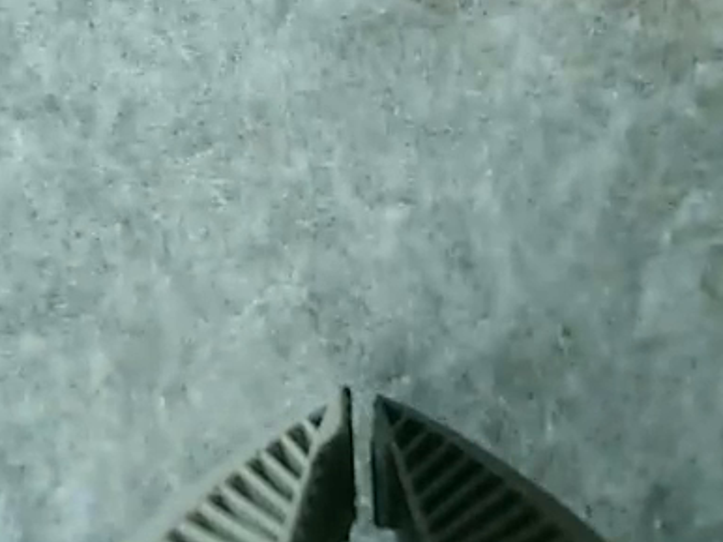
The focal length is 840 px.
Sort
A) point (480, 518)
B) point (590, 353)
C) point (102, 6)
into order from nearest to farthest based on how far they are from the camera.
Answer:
1. point (480, 518)
2. point (590, 353)
3. point (102, 6)

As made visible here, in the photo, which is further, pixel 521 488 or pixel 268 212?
pixel 268 212

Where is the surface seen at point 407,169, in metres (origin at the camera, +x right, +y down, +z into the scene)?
(0.008, -0.019, 0.156)

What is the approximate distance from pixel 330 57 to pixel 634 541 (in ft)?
0.339

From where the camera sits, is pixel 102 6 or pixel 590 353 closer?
pixel 590 353

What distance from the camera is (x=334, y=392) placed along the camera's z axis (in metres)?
0.148

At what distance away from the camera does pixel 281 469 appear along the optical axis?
109 millimetres

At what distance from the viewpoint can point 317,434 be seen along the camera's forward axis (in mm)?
116

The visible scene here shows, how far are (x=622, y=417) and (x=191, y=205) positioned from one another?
8.7 centimetres

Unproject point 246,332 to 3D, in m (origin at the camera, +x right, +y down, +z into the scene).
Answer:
(-0.020, 0.011, 0.153)

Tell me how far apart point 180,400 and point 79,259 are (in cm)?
3.4

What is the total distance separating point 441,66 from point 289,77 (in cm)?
2.9

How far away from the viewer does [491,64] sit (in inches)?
6.23

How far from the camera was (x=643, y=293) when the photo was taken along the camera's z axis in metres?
0.143

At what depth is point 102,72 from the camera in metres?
0.172

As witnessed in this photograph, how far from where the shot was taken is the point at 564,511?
9.9 cm

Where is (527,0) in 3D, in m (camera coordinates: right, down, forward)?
(0.032, -0.052, 0.160)

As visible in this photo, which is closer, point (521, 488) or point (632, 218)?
point (521, 488)

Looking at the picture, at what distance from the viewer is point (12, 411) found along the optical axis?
157 mm

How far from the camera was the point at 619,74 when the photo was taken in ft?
0.504

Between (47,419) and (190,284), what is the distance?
3.4cm

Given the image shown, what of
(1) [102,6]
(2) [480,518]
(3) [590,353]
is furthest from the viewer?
(1) [102,6]
